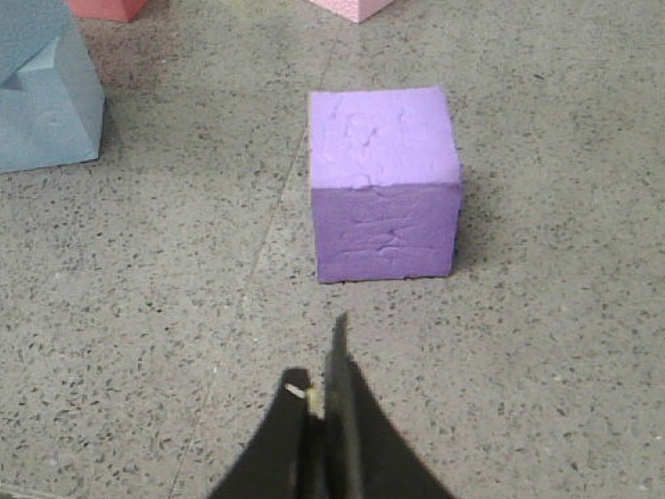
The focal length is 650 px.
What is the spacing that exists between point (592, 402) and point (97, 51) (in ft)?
1.167

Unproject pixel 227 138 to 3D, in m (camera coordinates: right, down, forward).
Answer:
(-0.058, -0.061, 0.358)

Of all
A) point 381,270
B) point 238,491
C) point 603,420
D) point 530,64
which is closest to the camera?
point 238,491

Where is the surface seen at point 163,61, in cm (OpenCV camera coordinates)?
(-10.7, -11.9, 41.0)

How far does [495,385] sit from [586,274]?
7.0cm

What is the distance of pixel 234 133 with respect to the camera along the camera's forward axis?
36.1 cm

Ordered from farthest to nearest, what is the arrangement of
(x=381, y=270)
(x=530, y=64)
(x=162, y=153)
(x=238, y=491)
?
1. (x=530, y=64)
2. (x=162, y=153)
3. (x=381, y=270)
4. (x=238, y=491)

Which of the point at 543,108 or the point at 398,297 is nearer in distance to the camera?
the point at 398,297

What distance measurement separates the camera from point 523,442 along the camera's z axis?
0.241 metres

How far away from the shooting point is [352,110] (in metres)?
0.275

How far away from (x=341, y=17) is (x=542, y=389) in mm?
282

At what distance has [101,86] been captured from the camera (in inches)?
15.59

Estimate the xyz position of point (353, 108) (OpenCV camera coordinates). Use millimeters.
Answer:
(9, -60, 275)

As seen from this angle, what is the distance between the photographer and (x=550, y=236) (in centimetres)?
30.2

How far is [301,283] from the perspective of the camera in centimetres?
29.1

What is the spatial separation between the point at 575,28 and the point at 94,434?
13.98 inches

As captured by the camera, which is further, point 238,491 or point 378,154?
point 378,154

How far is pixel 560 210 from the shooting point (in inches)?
12.29

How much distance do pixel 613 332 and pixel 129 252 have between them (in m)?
0.215

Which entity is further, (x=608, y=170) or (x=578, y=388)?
(x=608, y=170)

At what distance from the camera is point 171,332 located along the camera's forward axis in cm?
27.7

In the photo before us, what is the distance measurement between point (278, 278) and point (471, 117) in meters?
0.147

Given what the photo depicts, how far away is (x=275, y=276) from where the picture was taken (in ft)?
0.966
